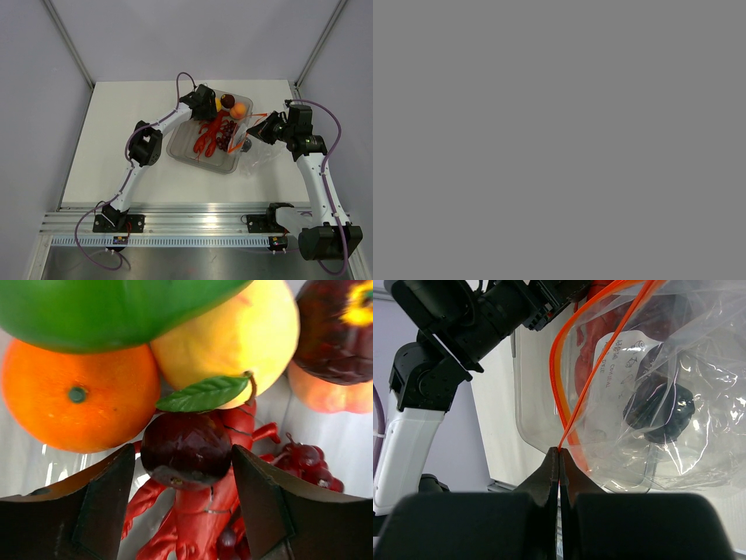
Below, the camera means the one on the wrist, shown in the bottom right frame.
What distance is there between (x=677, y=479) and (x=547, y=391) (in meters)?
0.304

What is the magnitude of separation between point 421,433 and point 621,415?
27.3cm

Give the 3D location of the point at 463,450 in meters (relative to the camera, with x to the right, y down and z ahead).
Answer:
(-0.382, 0.109, 0.883)

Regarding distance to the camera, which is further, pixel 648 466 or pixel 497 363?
pixel 497 363

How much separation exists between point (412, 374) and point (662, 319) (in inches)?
11.95

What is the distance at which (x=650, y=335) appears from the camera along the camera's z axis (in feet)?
0.945

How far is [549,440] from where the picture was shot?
17.45 inches

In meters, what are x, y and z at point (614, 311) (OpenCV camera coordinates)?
(0.073, -0.154, 0.314)

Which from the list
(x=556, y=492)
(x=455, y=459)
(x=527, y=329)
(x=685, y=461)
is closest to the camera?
(x=556, y=492)

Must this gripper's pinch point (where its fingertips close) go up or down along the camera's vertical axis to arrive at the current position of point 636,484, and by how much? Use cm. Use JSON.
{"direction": "down", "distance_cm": 7.4}

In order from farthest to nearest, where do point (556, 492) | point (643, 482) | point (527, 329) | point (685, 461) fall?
point (527, 329), point (643, 482), point (685, 461), point (556, 492)

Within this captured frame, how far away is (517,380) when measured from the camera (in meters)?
0.449

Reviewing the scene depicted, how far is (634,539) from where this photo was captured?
0.099 feet

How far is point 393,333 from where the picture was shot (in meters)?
0.755

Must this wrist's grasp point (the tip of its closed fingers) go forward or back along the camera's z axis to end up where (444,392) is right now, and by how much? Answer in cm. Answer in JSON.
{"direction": "forward", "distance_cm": 12.5}

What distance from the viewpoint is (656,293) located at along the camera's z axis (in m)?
0.281

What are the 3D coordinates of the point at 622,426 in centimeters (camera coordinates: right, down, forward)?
(8.8, 0.6, 33.0)

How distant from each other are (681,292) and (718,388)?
12.5cm

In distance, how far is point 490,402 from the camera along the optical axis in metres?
0.769

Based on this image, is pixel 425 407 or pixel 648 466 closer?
pixel 425 407

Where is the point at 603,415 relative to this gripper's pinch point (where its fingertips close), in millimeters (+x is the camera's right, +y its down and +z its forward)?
(63, -29, 188)

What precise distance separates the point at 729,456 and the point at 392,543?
0.341 m

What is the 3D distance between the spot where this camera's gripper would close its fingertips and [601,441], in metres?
0.209

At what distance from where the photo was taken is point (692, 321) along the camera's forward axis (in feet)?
0.899

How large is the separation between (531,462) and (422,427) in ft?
1.243

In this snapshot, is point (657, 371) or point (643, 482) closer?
point (657, 371)

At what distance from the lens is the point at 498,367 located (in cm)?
68.5
